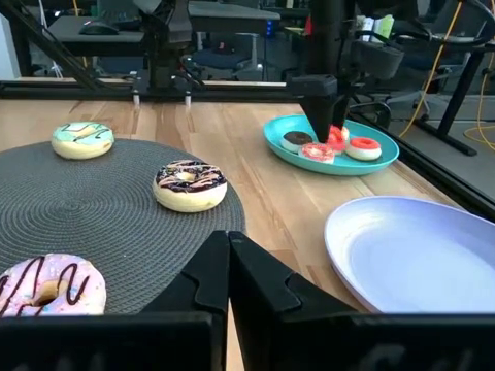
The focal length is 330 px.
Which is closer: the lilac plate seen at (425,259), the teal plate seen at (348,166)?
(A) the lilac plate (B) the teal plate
A

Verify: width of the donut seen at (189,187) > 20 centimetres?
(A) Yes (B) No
B

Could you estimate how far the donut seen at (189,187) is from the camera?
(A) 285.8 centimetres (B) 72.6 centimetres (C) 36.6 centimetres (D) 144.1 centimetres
C

